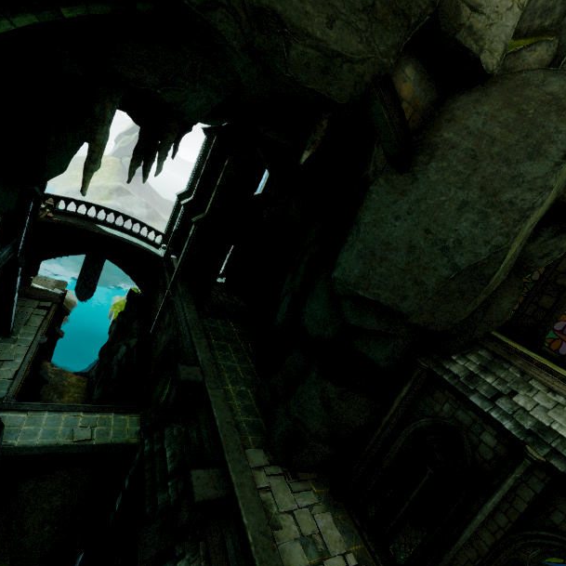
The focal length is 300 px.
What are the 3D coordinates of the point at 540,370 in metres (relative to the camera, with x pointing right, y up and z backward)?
(6.96, -2.35, -7.98)

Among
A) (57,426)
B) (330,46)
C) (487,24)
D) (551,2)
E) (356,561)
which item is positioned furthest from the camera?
(57,426)

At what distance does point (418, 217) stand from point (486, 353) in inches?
191

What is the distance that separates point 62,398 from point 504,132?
99.3 feet

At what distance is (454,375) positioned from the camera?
28.6 ft

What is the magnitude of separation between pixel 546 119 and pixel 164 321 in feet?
65.4

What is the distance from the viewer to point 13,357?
18.2 meters

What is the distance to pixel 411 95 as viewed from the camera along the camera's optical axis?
662cm

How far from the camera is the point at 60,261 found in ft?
185

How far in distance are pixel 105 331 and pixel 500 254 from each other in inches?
1528

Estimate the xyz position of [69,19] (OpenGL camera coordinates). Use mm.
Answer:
(-3321, 4111, -4637)

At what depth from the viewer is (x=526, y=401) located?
7.58m

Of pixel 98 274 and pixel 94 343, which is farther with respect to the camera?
pixel 94 343

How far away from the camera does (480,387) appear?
822 centimetres

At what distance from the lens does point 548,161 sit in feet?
19.9

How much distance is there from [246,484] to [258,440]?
2.71 metres

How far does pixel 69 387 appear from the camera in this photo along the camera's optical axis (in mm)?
24614

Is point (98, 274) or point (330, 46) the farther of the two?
point (98, 274)

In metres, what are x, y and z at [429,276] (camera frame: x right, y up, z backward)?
(3.77, 0.17, -7.58)

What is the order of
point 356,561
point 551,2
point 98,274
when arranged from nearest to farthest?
1. point 551,2
2. point 356,561
3. point 98,274

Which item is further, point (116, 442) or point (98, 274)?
point (98, 274)

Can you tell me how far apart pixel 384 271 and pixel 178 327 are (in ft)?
40.4

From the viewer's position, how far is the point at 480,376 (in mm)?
8447
